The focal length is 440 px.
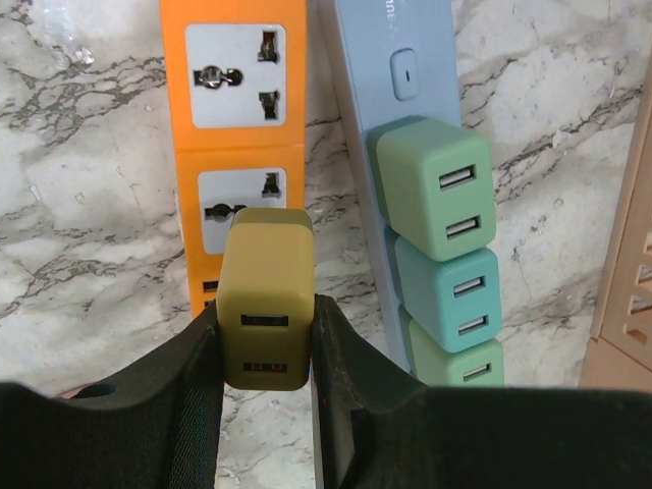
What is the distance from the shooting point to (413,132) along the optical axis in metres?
0.15

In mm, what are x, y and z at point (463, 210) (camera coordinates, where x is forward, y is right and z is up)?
(147, 44, 11)

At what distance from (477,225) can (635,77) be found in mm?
155

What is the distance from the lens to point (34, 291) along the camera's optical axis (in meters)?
0.19

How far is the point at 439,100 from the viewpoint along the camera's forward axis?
179 millimetres

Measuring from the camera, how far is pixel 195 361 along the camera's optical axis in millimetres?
89

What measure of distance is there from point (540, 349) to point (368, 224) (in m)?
0.17

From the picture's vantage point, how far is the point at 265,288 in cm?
11.4

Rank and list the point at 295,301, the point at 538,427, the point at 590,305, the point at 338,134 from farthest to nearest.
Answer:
the point at 590,305 > the point at 338,134 > the point at 295,301 > the point at 538,427

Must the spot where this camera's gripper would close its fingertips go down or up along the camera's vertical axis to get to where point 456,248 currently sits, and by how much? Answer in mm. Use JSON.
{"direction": "up", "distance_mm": 19}

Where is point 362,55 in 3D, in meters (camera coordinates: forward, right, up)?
(0.164, 0.013, 0.070)

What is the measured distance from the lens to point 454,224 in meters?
0.15

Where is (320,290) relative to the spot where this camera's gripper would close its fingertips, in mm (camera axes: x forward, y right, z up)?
(85, 15, -4)

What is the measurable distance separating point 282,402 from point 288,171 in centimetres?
14.9

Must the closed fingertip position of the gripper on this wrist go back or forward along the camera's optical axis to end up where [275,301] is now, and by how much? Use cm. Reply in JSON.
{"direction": "back", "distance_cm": 3.4}

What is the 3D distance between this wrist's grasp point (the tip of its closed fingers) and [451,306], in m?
0.07

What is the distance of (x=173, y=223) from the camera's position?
0.20 meters

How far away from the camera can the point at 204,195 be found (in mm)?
165

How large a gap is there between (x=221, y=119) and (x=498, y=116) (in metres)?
0.14

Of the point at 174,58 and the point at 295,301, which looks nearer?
the point at 295,301

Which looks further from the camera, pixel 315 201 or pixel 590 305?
pixel 590 305

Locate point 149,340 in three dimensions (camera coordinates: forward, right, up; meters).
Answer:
(0.216, -0.089, -0.049)

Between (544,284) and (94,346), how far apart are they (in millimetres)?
257

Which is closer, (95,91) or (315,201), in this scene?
(95,91)

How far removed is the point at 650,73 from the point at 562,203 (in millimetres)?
74

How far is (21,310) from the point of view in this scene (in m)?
0.19

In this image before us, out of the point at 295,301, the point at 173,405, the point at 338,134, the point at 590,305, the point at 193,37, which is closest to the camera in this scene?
the point at 173,405
